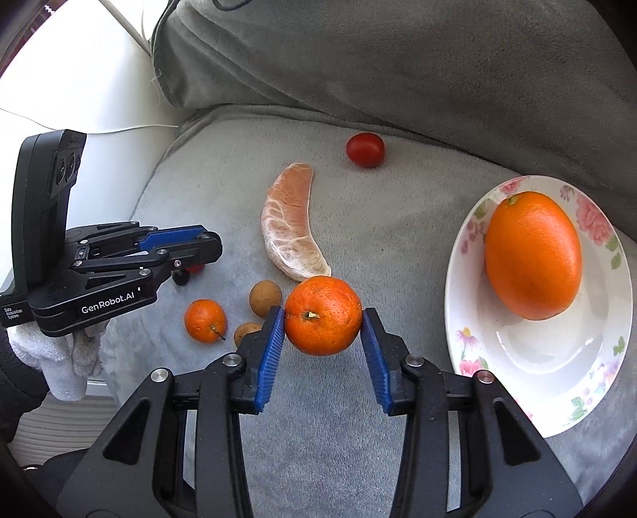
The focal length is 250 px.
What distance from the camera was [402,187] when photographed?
0.185 metres

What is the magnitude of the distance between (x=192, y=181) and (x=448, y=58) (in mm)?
304

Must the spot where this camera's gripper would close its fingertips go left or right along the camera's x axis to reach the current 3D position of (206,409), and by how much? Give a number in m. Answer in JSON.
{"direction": "left", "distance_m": 0.032}

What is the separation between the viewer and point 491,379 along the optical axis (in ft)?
0.197

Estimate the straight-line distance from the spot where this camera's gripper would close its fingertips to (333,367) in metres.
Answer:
0.051

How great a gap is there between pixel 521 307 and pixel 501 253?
0.109ft

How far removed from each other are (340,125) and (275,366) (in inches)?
9.22

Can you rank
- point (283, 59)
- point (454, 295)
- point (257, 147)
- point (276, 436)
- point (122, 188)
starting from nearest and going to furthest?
point (454, 295), point (276, 436), point (283, 59), point (257, 147), point (122, 188)

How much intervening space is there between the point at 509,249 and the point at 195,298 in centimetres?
25.0

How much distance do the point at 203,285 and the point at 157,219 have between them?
0.148m

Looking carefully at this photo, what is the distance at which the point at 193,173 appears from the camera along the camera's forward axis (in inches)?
11.21

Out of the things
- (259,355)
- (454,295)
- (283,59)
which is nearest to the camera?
(259,355)

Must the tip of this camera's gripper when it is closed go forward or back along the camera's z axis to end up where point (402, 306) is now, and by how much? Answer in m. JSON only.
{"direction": "forward", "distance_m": 0.026}

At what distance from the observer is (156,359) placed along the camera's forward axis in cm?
20.3

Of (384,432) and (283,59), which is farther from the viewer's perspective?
(283,59)

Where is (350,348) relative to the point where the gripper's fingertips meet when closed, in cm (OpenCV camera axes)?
(2.0, 2.9, 2.7)

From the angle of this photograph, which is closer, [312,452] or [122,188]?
[312,452]

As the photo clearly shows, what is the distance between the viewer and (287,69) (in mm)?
181

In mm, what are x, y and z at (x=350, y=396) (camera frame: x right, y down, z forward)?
(21, 98, 144)

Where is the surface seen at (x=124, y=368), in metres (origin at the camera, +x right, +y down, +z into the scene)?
(-0.253, 0.151, 0.215)

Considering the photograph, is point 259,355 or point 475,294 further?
point 475,294

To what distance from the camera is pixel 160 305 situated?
22.6 cm

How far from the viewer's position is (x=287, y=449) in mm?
139

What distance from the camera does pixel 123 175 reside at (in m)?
0.289

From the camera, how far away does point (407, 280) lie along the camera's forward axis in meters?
0.160

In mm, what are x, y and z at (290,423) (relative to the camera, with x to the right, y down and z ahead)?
(-21, 126, 147)

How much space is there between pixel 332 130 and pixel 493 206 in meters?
0.171
